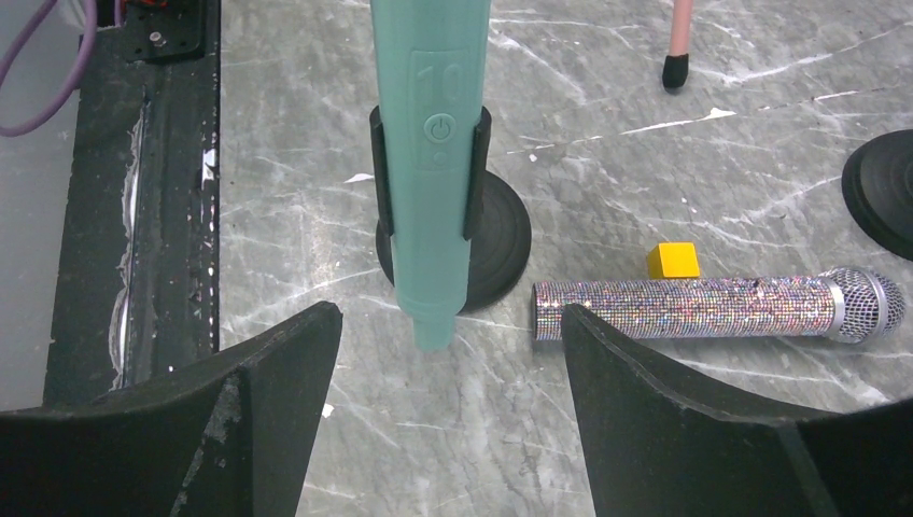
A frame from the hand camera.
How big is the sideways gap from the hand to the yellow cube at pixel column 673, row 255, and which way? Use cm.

Right: 14.9 centimetres.

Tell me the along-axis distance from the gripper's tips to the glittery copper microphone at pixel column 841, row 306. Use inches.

3.2 inches.

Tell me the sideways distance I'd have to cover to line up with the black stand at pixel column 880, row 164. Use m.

Right: 0.321 metres.

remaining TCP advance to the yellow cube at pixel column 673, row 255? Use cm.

12.5 centimetres.

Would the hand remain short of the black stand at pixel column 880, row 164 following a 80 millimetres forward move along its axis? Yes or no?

Yes.

